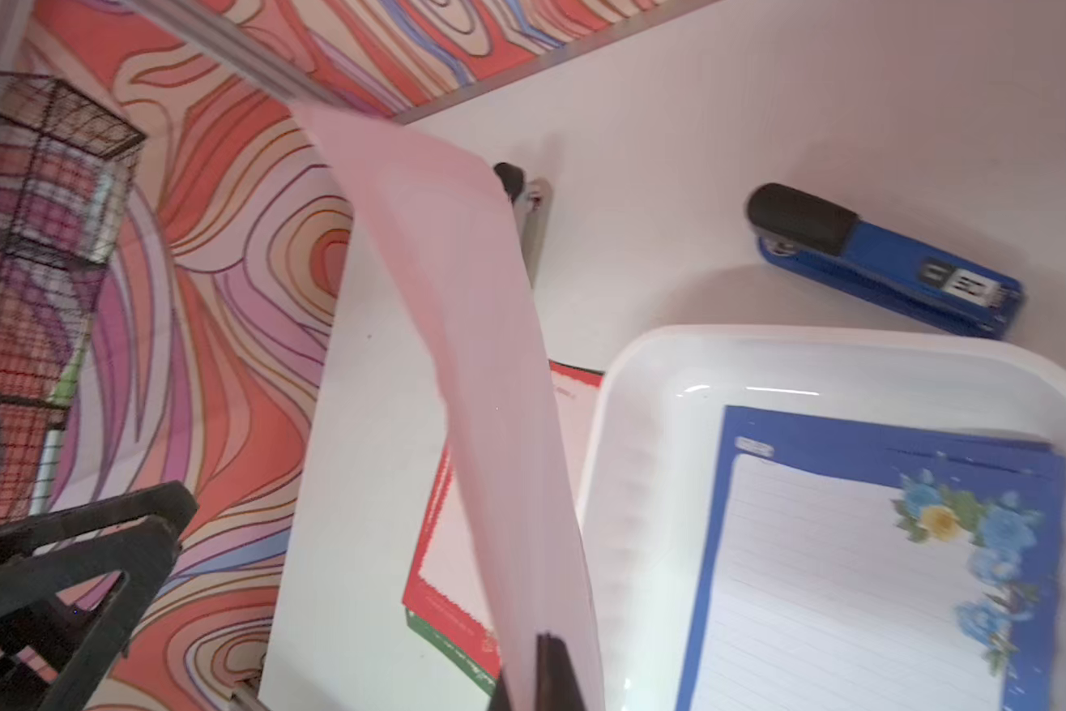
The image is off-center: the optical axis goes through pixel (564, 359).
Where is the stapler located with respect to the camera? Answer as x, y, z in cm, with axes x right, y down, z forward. (19.5, -5.3, 31.5)
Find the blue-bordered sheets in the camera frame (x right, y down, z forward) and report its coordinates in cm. (18.5, 13.8, 31.5)
